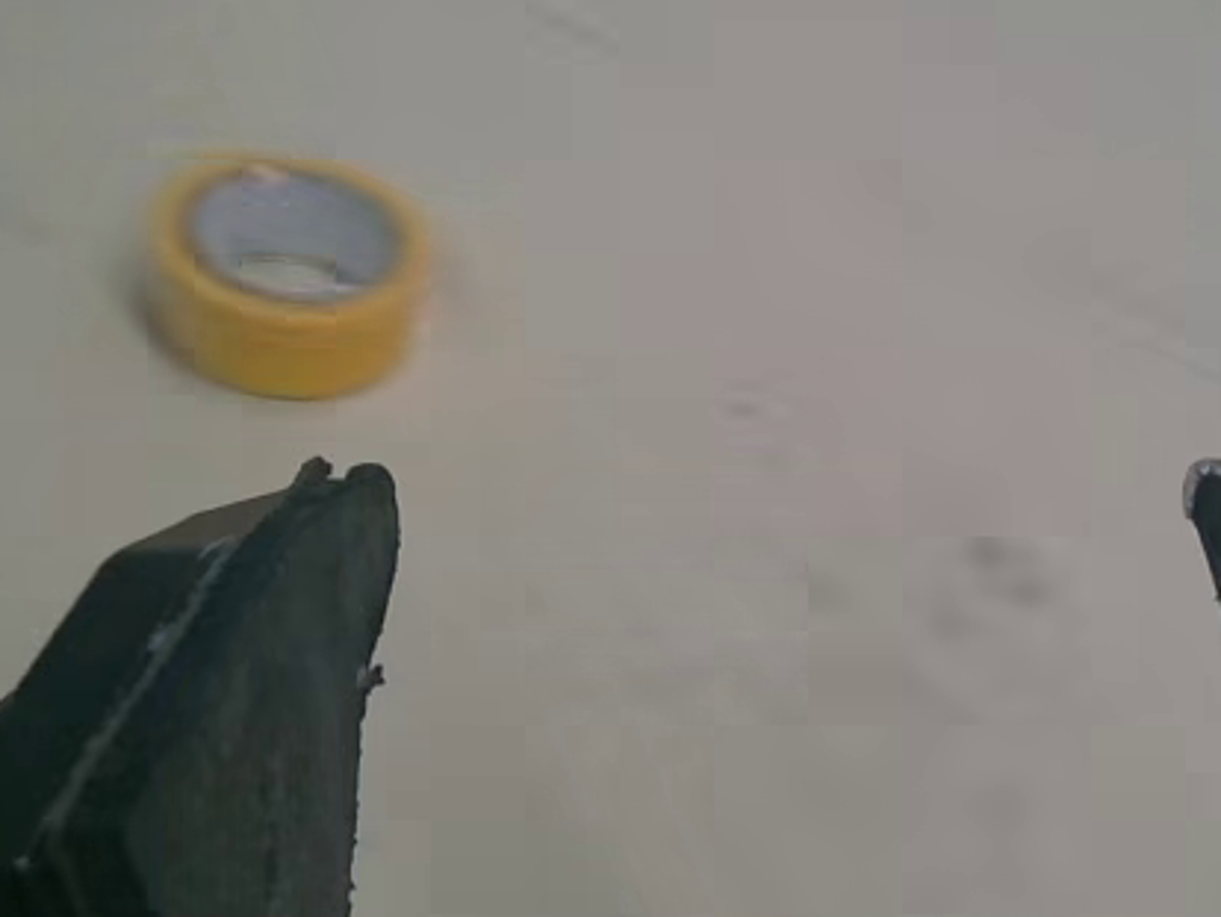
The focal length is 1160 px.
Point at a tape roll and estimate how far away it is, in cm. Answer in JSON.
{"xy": [290, 266], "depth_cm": 22.4}
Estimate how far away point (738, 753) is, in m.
0.192
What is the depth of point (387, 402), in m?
0.225
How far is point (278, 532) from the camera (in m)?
0.076
